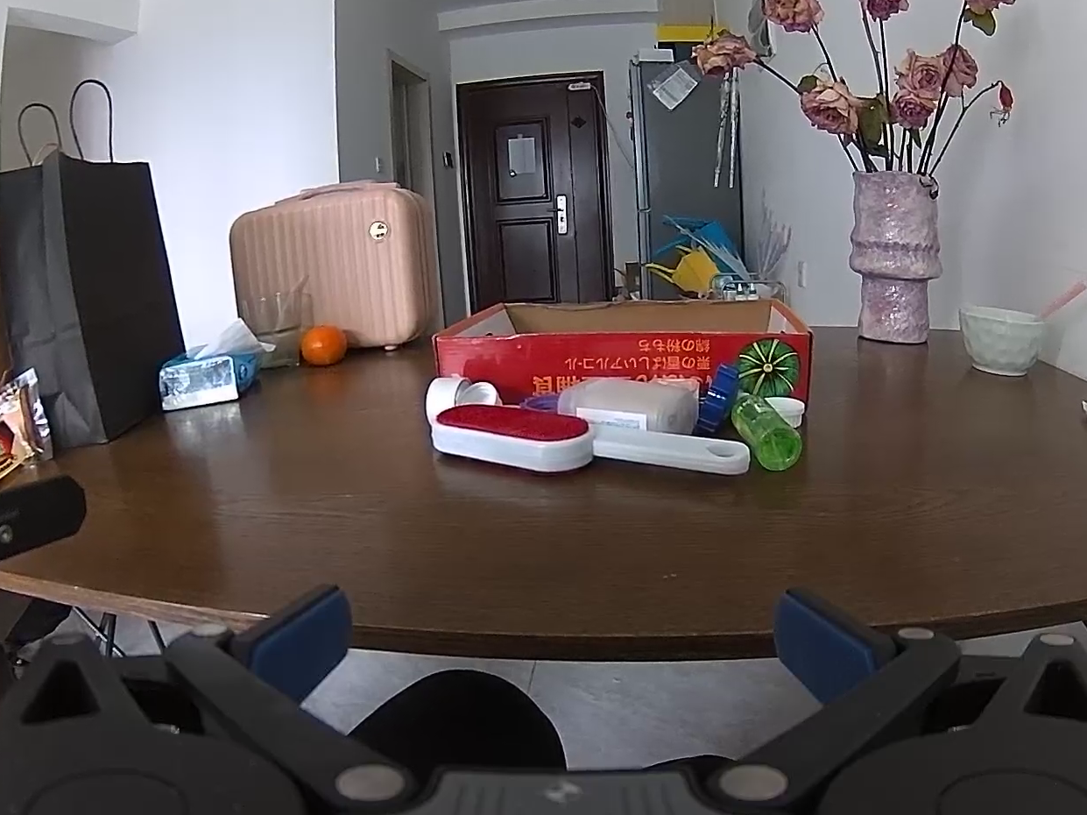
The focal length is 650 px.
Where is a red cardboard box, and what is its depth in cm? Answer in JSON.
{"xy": [526, 349], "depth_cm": 55.9}
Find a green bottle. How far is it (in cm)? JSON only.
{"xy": [774, 443], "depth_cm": 42.0}
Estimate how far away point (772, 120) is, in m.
2.358
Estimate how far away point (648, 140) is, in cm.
317.0
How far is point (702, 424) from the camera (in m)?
0.492
